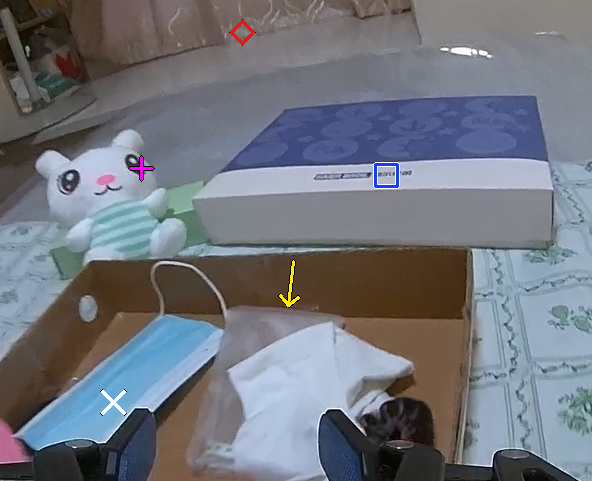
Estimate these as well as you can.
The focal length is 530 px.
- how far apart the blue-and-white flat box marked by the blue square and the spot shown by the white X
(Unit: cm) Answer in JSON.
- {"result_cm": 30.9}
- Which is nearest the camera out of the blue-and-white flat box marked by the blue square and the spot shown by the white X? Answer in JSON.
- {"result": "spot shown by the white X"}
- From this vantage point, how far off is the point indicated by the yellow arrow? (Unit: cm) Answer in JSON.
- {"result_cm": 42.0}
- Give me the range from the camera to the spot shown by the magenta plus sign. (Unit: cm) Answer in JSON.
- {"result_cm": 55.1}
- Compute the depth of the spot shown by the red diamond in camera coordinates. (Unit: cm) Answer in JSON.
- {"result_cm": 197.0}
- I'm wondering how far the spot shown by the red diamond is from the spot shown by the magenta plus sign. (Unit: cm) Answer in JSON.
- {"result_cm": 160.4}
